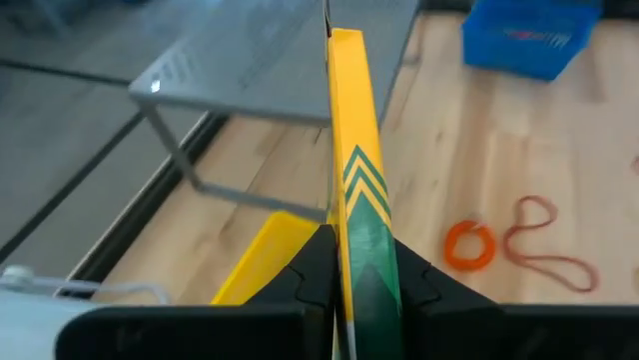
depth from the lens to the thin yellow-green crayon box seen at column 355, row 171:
7.1 cm
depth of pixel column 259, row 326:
3.5 cm
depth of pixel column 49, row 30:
284.5 cm
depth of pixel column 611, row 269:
28.8 cm
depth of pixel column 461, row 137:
40.9 cm
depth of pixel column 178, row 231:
37.5 cm
